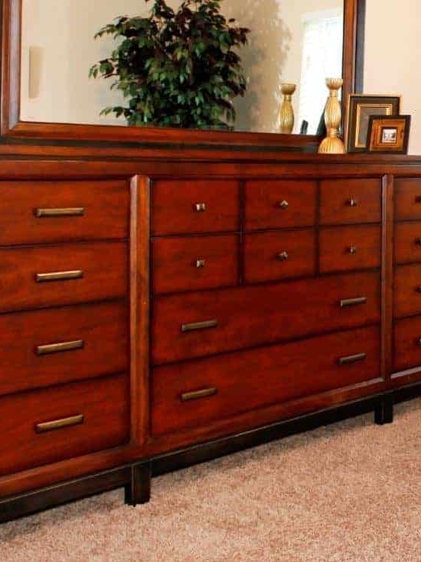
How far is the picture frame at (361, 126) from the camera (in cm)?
319.7
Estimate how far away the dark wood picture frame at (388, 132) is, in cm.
319.3
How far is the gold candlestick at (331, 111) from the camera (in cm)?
316.2
